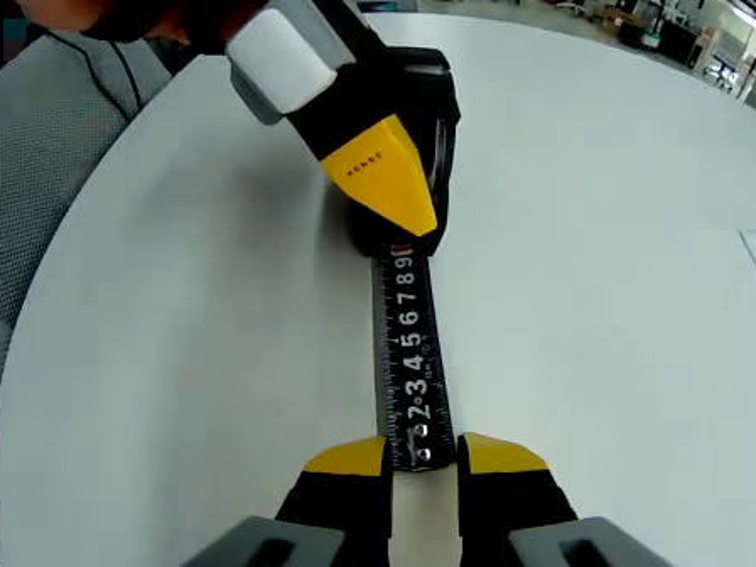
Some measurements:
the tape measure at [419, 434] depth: 11.2 centimeters
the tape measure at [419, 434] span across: 2.3 centimeters
